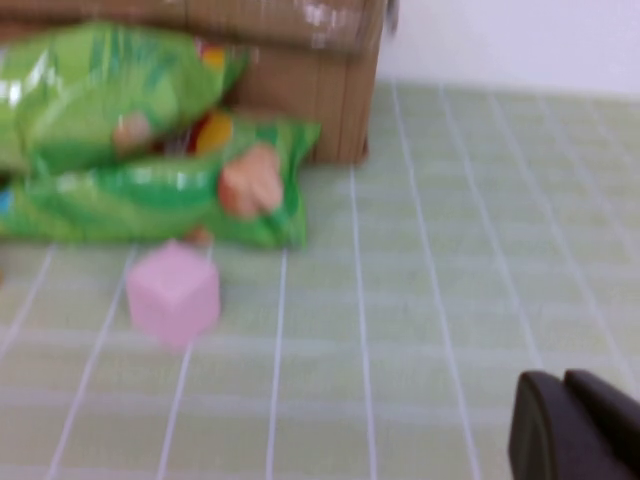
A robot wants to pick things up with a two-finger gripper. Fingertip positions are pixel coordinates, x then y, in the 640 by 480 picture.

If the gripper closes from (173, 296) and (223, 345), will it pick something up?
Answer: No

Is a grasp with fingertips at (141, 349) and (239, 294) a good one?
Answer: Yes

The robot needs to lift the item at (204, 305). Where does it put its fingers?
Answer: [[133, 334], [224, 290]]

